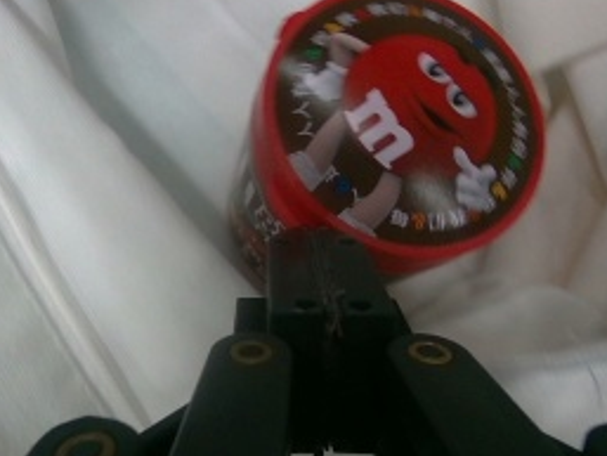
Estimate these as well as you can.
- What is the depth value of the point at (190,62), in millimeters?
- 186 millimeters
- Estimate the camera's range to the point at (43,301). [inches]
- 4.4 inches
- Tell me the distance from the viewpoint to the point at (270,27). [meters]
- 0.197 meters
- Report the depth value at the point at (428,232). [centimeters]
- 11.1 centimeters
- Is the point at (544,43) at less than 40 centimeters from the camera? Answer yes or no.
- yes
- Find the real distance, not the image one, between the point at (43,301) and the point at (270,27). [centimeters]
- 13.5 centimeters
